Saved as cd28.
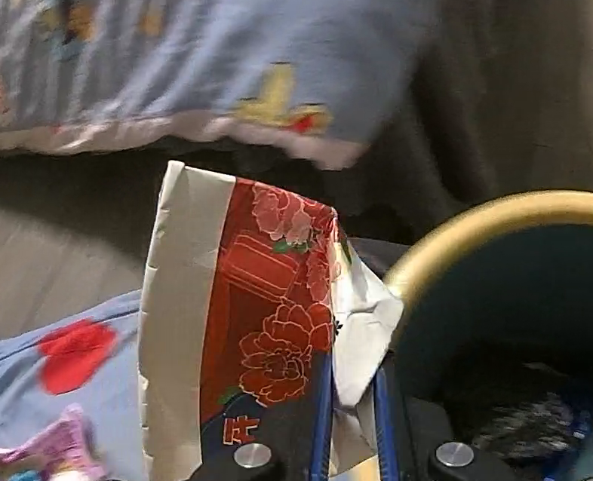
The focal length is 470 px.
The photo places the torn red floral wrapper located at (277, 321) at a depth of 12.1 centimeters.
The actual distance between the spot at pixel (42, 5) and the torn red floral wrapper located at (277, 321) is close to 63.0 centimeters.
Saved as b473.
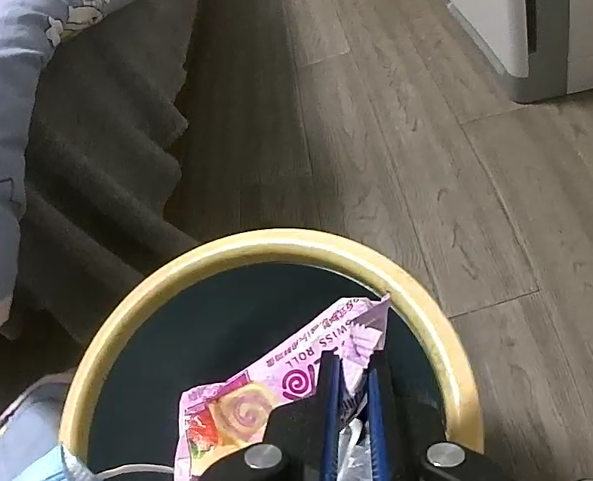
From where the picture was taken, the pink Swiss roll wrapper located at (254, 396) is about 15.7 centimeters away.
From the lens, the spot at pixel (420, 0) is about 93.4 centimeters away.
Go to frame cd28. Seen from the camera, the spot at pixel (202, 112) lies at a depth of 35.1 centimeters.
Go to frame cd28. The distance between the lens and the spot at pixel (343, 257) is 12.1 centimeters.
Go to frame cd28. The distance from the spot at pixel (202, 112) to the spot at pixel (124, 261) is 48.6 centimeters.
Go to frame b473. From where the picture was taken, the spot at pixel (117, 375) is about 29.9 centimeters away.
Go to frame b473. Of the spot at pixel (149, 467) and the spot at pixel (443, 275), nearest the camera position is the spot at pixel (149, 467).
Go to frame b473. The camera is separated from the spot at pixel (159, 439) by 33.0 centimeters.
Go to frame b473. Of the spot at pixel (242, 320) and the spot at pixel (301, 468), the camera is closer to the spot at pixel (301, 468).
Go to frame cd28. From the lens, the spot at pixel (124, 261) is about 76.2 centimeters away.
